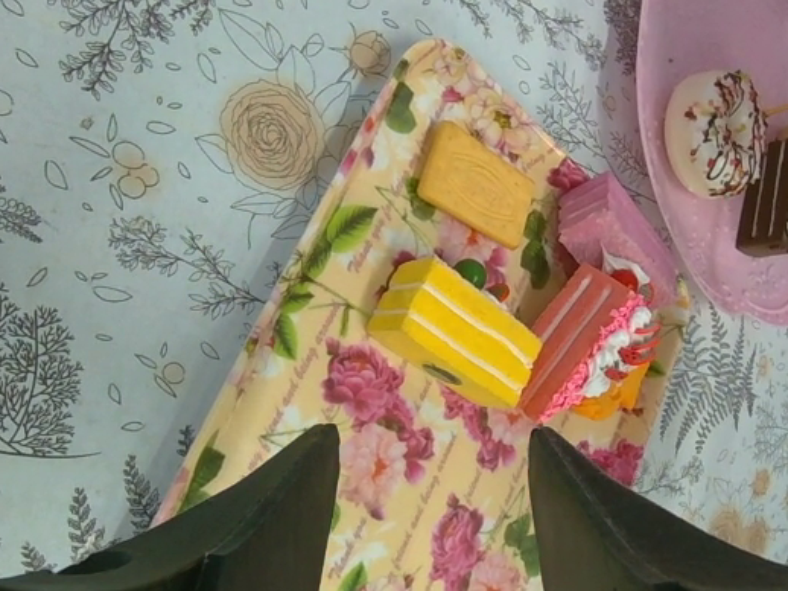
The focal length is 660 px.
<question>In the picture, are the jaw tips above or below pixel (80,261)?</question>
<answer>below</answer>
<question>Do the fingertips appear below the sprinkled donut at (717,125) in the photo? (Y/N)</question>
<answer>Y</answer>
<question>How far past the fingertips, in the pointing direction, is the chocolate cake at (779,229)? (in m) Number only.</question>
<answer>0.230</answer>
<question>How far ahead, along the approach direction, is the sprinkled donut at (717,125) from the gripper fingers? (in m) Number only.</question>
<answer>0.228</answer>
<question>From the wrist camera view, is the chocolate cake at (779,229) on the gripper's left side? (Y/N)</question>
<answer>N</answer>
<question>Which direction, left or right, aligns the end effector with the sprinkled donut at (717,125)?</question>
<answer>right</answer>
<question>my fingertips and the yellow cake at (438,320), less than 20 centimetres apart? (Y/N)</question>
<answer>Y</answer>
